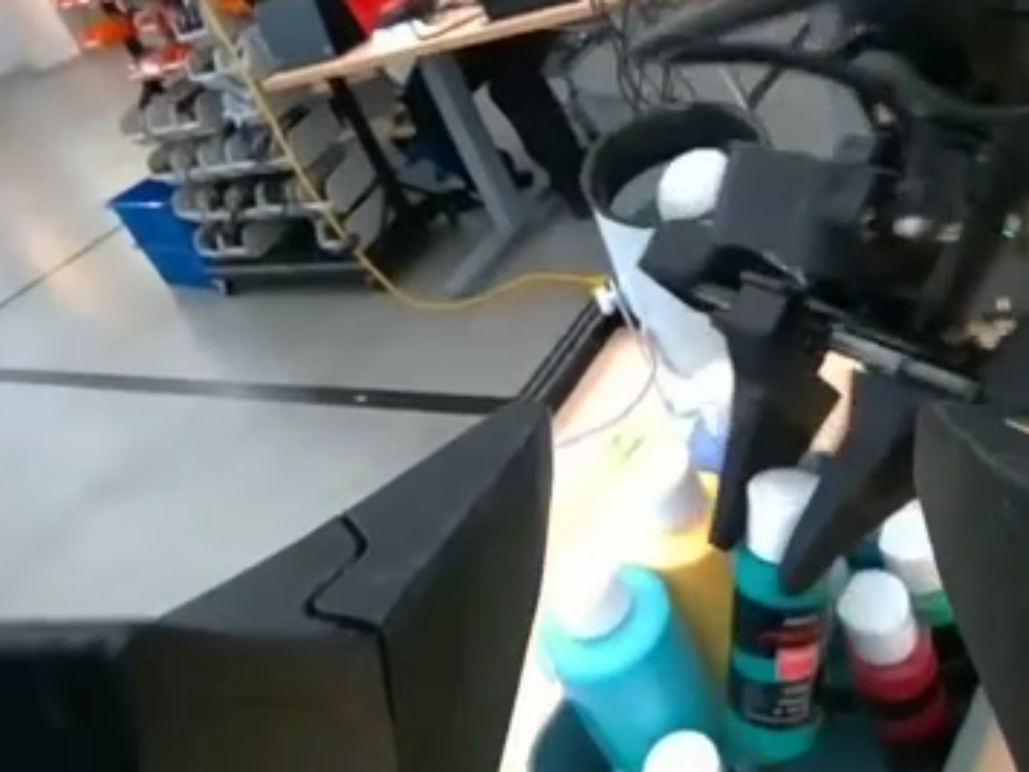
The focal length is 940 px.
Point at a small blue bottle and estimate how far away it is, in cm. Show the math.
Pixel: (778, 623)
Opposite edges: (735, 615), (827, 620)
Size in pixels = sqrt((827 - 735)^2 + (620 - 615)^2) = 92 px
Physical size: about 3.3 cm
Distance = focal length * physical size / size in pixels = 940 * 3.3 / 92 = 33.7 cm
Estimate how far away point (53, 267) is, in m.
4.400
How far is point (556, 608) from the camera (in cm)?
31.7
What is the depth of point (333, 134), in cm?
305.4
